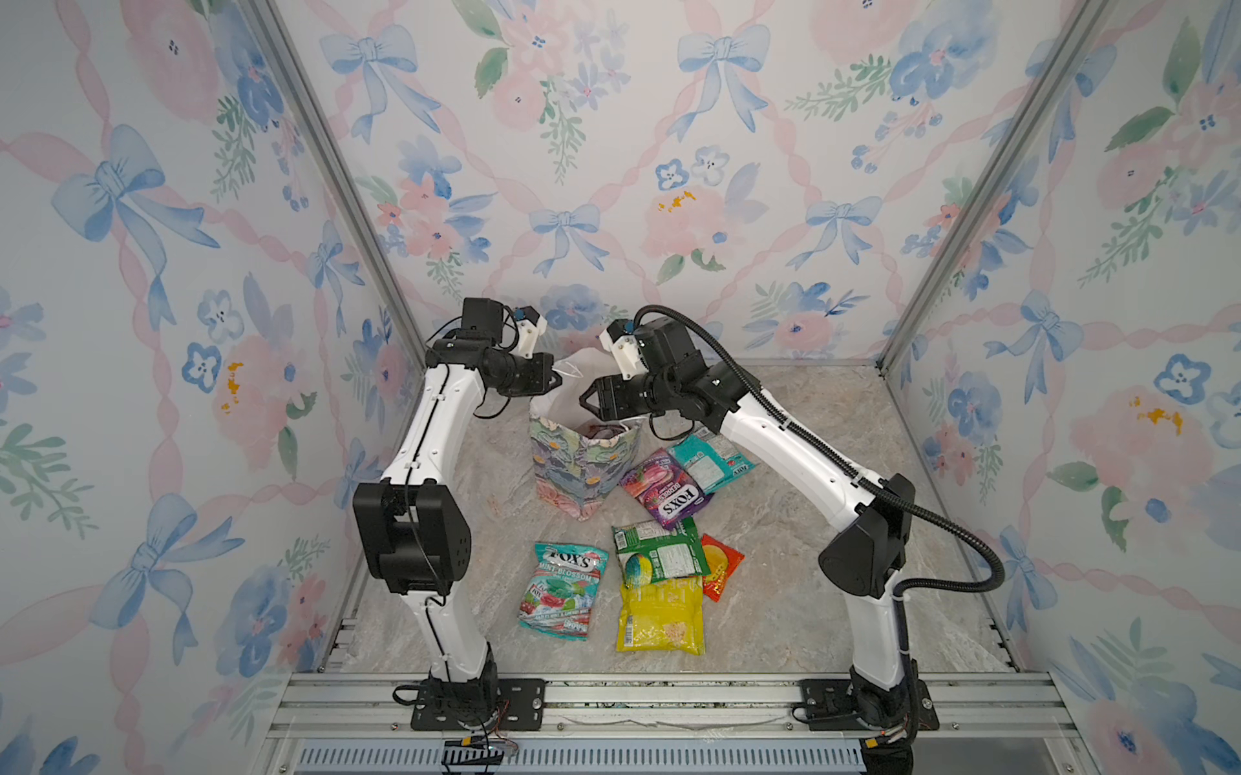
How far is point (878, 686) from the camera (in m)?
0.64
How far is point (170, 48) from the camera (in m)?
0.57
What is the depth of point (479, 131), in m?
0.85
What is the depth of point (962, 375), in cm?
99.9
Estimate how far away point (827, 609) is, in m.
0.85
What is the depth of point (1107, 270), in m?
0.69
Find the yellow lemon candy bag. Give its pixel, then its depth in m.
(666, 615), 0.823 m
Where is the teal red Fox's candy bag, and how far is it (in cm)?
(556, 602), 82.8 cm
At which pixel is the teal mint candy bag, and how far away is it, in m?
(711, 464), 1.008 m
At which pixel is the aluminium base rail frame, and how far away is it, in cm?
(594, 724), 74.1 cm
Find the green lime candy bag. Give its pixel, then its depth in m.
(651, 551), 0.881 m
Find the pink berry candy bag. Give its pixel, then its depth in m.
(658, 484), 0.979 m
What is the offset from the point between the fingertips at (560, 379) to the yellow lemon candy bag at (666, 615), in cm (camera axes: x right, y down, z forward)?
18.9, 40.7, -5.7
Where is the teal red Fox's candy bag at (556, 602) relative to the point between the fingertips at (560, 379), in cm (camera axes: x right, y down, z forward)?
0.2, 38.6, -5.2
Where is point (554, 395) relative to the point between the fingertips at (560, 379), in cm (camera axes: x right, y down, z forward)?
-0.8, 3.0, -1.4
